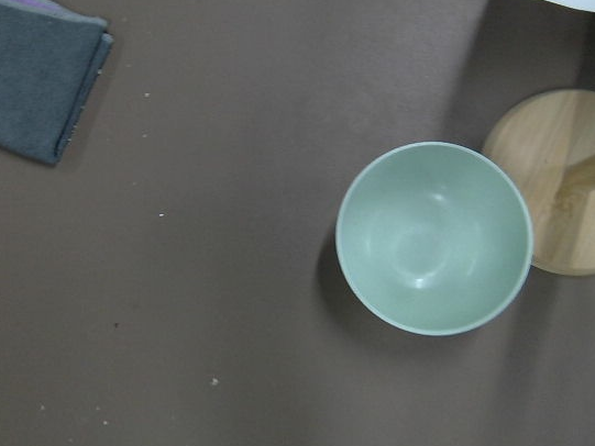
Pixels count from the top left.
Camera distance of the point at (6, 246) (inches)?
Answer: 16.1 in
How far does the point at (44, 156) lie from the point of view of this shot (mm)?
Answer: 409 mm
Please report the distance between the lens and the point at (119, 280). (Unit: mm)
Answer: 404 mm
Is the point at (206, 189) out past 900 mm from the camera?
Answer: nope
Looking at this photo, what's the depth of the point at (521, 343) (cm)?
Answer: 38.8 cm
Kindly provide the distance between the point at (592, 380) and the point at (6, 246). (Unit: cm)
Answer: 47.1 cm
